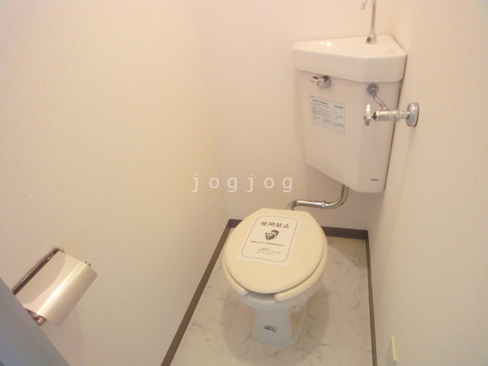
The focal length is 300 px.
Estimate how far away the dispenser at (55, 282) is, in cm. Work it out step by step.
Edges: (32, 318), (88, 263)
True size ≈ 15.4 cm
Size in pixels = √((88 − 32)² + (318 − 263)²) = 78 px
Depth = focal length × true size / size in pixels = 300 × 15.4 / 78 = 59.2 cm
